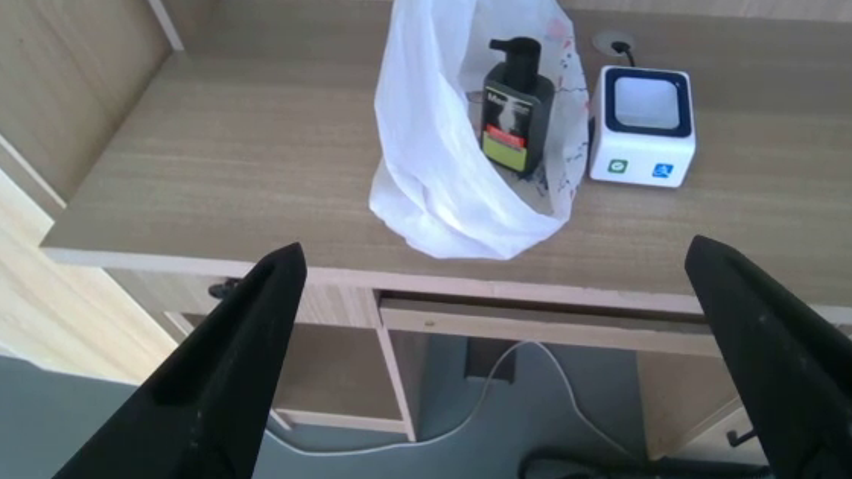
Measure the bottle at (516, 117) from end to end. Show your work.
Actual span ≈ 12.6 cm
Edges: (513, 168), (522, 36)
Span in pixels = √((522 - 513)² + (168 - 36)²) = 132 px
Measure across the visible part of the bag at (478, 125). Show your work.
Actual span ≈ 19.7 cm
Edges: (378, 123), (586, 129)
Span in pixels = √((586 - 378)² + (129 - 123)²) = 208 px
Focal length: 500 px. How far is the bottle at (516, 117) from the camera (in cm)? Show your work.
Depth = focal length × actual span / span in pixels = 500 × 12.6 / 132 = 47.7 cm
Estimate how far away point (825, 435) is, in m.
0.081
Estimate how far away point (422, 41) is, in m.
0.391
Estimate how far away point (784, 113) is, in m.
0.583
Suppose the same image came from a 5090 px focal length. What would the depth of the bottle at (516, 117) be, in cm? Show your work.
Depth = focal length × actual span / span in pixels = 5090 × 12.6 / 132 = 485.9 cm
